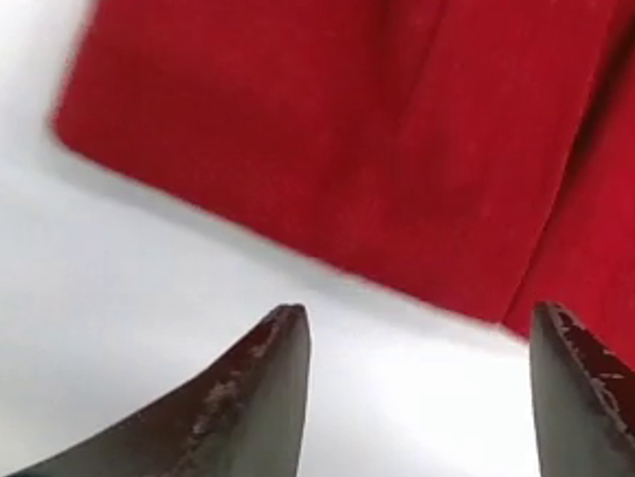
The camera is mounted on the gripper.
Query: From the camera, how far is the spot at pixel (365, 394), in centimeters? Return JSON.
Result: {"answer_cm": 23.2}
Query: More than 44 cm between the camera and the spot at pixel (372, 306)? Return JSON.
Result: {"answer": false}
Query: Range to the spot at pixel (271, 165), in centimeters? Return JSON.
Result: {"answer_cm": 20.4}
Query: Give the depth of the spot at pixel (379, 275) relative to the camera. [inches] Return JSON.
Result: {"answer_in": 8.3}
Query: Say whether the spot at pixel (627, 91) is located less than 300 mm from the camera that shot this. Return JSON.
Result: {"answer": true}
